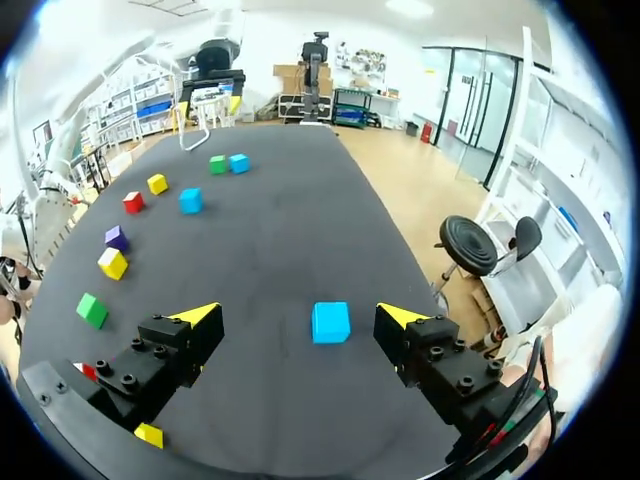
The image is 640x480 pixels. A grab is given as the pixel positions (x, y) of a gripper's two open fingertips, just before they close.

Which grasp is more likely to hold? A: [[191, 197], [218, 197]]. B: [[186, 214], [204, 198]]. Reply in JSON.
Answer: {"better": "B", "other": "slips"}

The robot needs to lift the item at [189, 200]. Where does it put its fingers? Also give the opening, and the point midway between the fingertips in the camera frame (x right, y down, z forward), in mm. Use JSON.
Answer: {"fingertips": [[179, 206], [206, 204]], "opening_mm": 53, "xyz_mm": [-190, -45, 316]}

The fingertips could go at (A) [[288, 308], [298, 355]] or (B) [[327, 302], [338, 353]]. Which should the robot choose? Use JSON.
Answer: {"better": "B", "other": "misses"}

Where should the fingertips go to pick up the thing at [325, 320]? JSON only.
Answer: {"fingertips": [[301, 327], [353, 326]]}

